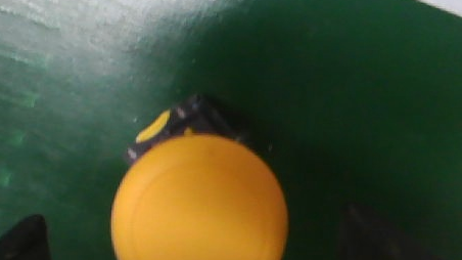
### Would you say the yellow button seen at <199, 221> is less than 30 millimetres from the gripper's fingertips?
Yes

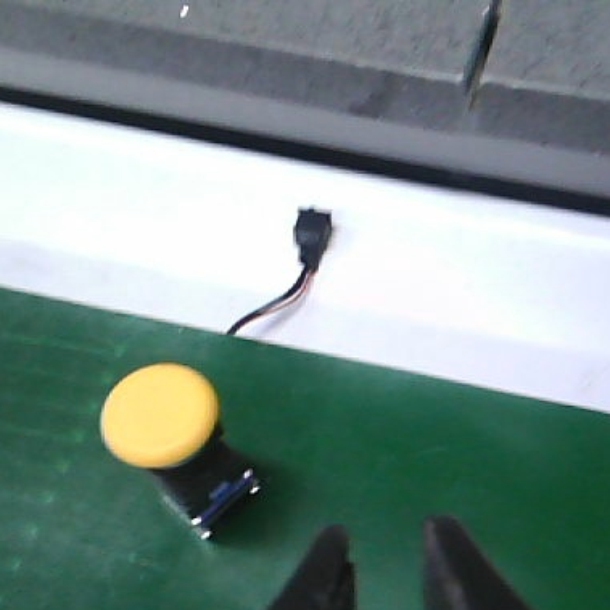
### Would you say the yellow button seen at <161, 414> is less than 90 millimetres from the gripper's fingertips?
No

